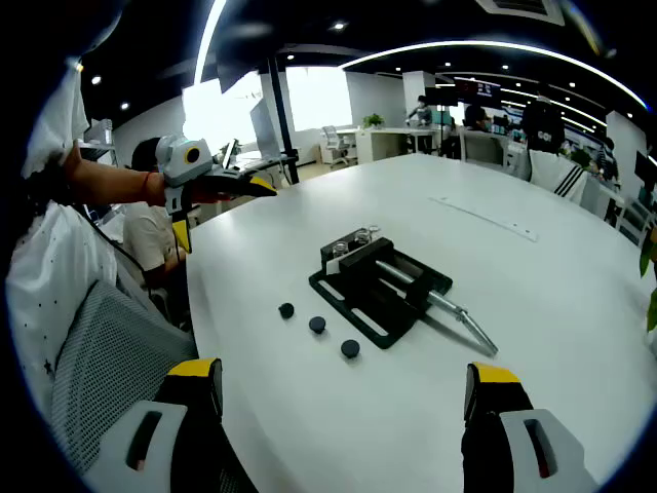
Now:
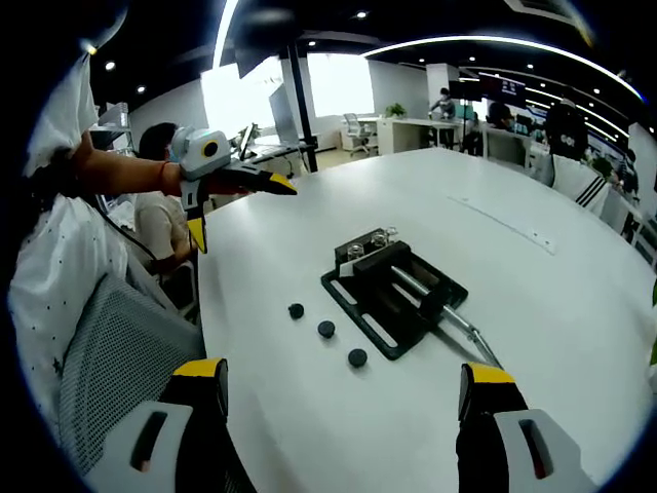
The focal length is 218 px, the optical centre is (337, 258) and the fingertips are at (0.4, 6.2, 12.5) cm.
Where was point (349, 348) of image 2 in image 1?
[341, 340]
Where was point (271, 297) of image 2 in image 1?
[260, 299]
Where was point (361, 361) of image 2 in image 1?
[354, 351]
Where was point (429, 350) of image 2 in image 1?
[420, 337]
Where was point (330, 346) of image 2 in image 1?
[321, 340]
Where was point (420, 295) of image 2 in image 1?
[405, 285]
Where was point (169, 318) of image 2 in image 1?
[161, 325]
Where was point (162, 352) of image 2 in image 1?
[155, 358]
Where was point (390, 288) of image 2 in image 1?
[376, 282]
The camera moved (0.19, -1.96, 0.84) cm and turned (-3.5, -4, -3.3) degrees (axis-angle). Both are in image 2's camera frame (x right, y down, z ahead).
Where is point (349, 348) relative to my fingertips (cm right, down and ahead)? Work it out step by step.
Same point in image 1: (341, 340)
Lens distortion: too large to triangulate
Depth: about 21.4 cm
Right of the camera: about 1.2 cm
Down from the camera: about 9.4 cm
From the fingertips = (right, down, depth) - fingertips = (1.2, 9.4, 21.4) - (0.4, 6.2, 12.5) = (0.8, 3.2, 8.9) cm
Is that point where the fingertips would close? no
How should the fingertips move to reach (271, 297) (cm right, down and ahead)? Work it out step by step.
Same point in image 1: (260, 299)
Lens distortion: small
With the camera's turn undone = (260, 299) rotated by (3.5, 4, 3.3) degrees = (276, 281)
Shift in y = 281 - 297 = -16 px
Pixels from centre = 281 - 258 = 23 px
Depth = (focal length * move down - pixels from centre * move ahead) / shift = (218 * (-1.96) - 23 * 0.84) / (-16) = (-427.28 - 19.32) / (-16) = -446.6 / (-16) = 27.9 cm
Right of the camera: about -8.9 cm
Down from the camera: about 5.1 cm
From the fingertips = (right, down, depth) - fingertips = (-8.9, 5.1, 27.9) - (0.4, 6.2, 12.5) = (-9.3, -1.1, 15.4) cm
Is that point where the fingertips would close? no
